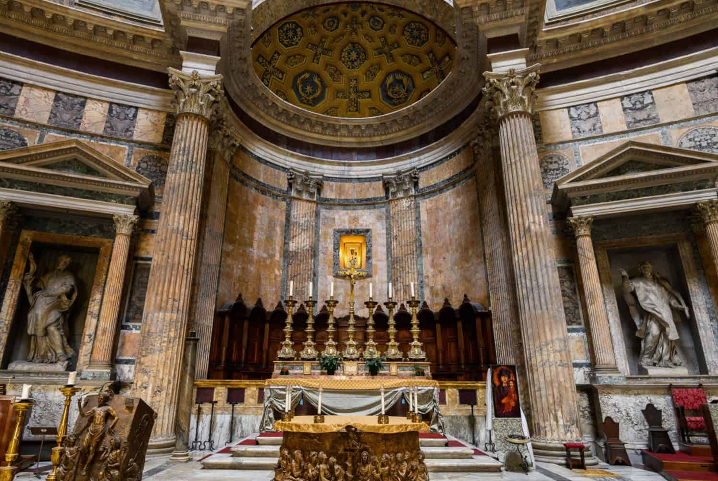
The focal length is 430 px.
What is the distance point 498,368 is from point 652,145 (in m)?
6.46

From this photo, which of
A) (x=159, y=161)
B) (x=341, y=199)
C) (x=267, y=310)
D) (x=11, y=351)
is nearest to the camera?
(x=11, y=351)

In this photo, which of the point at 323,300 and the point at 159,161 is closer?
the point at 159,161

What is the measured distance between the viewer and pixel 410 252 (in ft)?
48.2

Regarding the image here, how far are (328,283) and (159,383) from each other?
745 cm

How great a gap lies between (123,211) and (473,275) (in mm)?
9488

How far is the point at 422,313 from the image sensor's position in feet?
43.0

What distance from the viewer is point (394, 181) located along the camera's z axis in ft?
51.2

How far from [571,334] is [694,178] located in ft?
13.9

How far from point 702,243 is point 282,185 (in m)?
11.7

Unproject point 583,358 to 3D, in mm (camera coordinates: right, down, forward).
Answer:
(5118, 2694, 10072)

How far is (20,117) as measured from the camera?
1053cm

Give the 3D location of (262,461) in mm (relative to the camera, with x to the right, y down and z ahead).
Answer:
(-1438, 3269, 6407)

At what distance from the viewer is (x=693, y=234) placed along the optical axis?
10.0m

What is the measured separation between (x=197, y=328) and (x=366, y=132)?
9535 mm

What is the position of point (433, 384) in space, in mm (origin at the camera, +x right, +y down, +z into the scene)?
(1357, 2629, 7971)

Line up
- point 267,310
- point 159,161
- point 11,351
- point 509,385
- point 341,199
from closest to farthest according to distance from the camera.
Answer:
point 509,385, point 11,351, point 159,161, point 267,310, point 341,199

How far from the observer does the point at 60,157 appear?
384 inches

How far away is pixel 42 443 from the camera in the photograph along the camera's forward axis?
22.3ft

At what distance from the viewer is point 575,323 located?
34.0 feet

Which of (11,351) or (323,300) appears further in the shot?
(323,300)

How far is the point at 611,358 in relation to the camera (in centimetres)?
958

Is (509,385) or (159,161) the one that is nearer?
(509,385)
